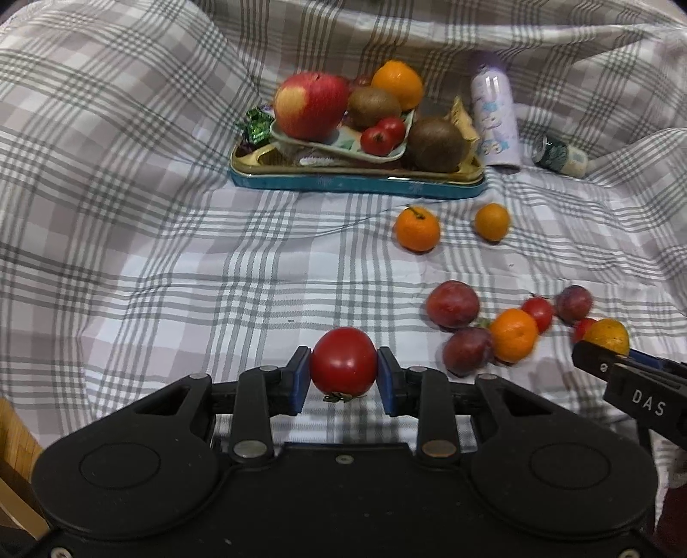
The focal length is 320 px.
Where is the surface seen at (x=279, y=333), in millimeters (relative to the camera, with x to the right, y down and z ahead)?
(-51, 42, 242)

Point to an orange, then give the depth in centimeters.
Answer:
(398, 84), 35.0 centimeters

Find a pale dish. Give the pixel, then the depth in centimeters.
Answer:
(344,144), 33.4 centimeters

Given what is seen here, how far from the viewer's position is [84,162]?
215mm

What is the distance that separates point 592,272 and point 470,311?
8.31 inches

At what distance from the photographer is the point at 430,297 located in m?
0.25

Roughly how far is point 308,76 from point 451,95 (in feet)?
0.99

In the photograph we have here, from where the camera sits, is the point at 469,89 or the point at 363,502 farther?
the point at 469,89

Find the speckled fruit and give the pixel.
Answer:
[610,337]

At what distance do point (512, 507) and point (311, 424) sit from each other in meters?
0.18

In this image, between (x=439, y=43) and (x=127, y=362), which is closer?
(x=127, y=362)

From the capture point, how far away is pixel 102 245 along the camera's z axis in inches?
10.09

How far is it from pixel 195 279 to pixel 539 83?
0.57 metres

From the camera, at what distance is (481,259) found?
0.30 meters

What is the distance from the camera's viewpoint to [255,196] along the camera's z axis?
0.34 meters

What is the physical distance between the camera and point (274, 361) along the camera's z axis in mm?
228

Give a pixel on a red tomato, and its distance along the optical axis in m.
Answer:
(342, 362), 0.136 m

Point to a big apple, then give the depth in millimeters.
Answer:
(310, 104), 272 millimeters

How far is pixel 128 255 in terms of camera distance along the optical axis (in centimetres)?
28.2

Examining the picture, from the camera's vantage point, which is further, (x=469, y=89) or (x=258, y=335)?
(x=469, y=89)

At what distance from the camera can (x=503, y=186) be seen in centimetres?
36.5

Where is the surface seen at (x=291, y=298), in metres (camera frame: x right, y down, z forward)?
(-0.044, 0.016, 0.260)

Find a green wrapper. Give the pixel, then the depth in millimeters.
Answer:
[256, 125], 368 millimeters
